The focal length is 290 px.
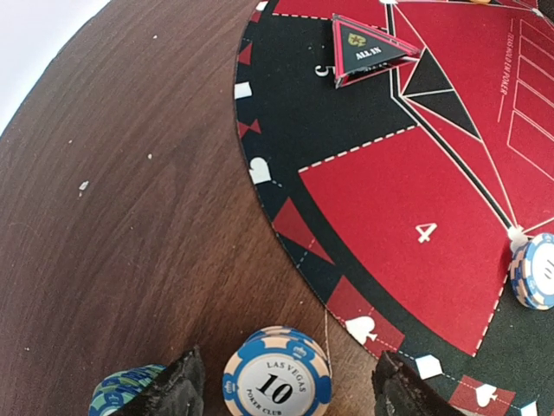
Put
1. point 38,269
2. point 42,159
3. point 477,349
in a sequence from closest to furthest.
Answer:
point 477,349 → point 38,269 → point 42,159

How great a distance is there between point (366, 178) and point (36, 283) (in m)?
0.226

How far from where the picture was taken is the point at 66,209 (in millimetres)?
162

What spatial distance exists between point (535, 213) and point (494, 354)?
3.45 inches

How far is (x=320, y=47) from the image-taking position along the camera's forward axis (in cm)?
17.5

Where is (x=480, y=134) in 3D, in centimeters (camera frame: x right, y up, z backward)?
(12.2, 5.1, -14.9)

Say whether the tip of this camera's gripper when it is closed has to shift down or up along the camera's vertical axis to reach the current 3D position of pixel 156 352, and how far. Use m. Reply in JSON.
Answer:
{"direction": "down", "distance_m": 0.019}

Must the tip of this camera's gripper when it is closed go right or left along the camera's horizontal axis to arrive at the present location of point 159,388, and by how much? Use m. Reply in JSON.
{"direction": "left", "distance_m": 0.035}

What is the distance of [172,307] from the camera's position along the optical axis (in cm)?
14.0

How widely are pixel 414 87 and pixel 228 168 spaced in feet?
0.413

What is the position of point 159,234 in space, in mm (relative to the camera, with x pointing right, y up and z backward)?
(-69, -10, -151)

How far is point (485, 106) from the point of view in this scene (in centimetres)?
15.5

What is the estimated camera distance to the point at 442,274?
0.429ft

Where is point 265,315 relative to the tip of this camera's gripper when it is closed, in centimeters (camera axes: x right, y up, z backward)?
(-1.1, 0.6, -4.2)

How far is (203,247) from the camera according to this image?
147 millimetres

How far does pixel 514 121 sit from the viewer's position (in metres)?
0.150

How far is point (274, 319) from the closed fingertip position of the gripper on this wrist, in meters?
0.042

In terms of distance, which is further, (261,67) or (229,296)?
(261,67)

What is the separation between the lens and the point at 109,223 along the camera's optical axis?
15.6cm

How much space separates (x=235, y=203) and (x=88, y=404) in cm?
15.7

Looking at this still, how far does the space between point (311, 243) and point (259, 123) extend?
7.5cm

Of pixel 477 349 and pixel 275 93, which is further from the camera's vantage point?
pixel 275 93

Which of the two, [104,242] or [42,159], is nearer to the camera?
[104,242]

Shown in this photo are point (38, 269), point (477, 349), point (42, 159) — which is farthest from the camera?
point (42, 159)

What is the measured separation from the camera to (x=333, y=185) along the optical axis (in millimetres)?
148

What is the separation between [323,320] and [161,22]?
0.266 meters

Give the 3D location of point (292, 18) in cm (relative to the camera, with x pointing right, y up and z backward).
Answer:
(0.5, 15.0, -18.7)
